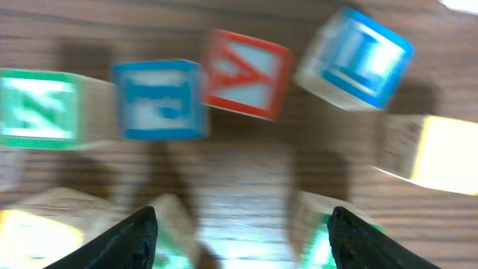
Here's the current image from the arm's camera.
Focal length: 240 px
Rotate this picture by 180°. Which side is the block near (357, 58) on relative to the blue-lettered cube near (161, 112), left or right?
left
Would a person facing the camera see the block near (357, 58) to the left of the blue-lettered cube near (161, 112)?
yes
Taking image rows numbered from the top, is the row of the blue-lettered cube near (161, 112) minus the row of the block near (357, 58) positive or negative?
positive
